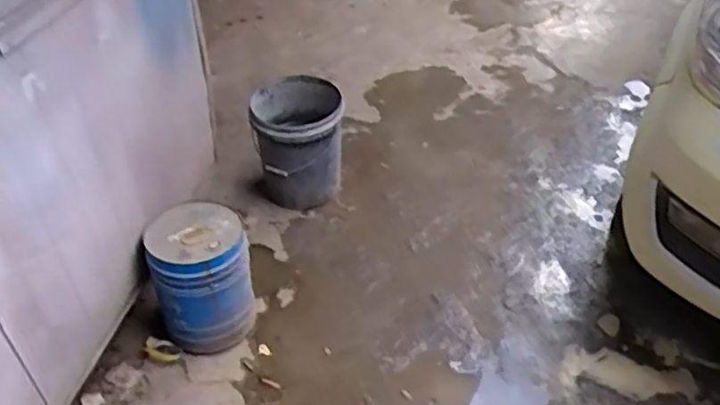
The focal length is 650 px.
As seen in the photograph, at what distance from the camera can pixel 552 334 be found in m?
1.89

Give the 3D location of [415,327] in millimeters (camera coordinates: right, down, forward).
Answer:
(168, 378, 1956)

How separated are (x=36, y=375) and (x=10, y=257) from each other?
0.31 m

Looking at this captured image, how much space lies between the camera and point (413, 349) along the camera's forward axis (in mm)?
1886

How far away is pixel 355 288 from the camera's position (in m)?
2.07

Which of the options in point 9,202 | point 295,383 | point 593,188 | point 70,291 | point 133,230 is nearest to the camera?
point 9,202

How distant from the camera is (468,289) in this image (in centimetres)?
206.5

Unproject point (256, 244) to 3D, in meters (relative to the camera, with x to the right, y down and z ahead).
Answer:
(-0.345, 0.141, 2.152)

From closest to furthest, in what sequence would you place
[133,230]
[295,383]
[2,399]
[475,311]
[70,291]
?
1. [2,399]
2. [70,291]
3. [133,230]
4. [295,383]
5. [475,311]

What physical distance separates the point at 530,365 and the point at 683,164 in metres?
0.71

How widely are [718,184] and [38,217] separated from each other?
1.40 m

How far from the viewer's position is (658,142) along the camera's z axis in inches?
57.65

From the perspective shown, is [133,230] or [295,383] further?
[295,383]

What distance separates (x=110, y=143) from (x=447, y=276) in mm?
1125

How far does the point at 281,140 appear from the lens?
6.737 ft

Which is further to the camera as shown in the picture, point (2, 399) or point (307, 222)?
point (307, 222)

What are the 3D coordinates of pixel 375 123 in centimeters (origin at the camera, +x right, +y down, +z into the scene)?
(6.3, -31.6, 259.9)

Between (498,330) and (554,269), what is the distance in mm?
279

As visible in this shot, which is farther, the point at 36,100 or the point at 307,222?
the point at 307,222

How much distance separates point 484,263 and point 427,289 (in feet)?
0.67

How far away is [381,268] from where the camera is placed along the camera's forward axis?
6.948ft

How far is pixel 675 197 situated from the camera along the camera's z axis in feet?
4.94

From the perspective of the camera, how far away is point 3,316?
4.128ft
